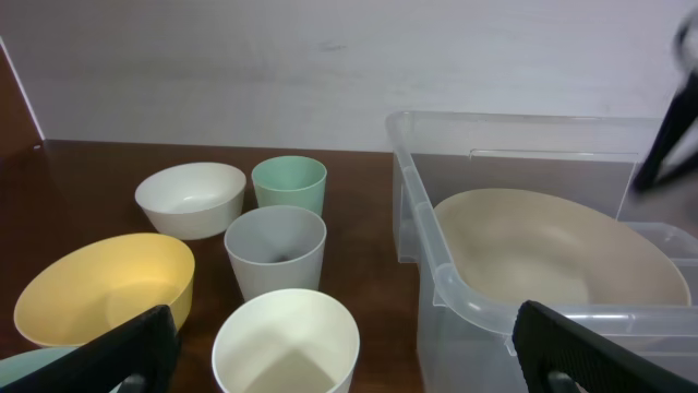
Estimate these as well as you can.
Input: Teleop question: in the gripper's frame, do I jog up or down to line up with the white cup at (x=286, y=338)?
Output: down
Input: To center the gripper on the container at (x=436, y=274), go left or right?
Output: right
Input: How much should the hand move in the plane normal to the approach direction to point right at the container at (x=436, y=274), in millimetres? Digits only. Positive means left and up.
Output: (-40, -30)
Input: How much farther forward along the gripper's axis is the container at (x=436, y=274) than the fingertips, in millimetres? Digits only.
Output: 58
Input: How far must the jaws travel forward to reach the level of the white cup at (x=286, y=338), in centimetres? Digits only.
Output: 9.6
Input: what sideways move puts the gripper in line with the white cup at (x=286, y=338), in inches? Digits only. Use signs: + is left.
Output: 1.6
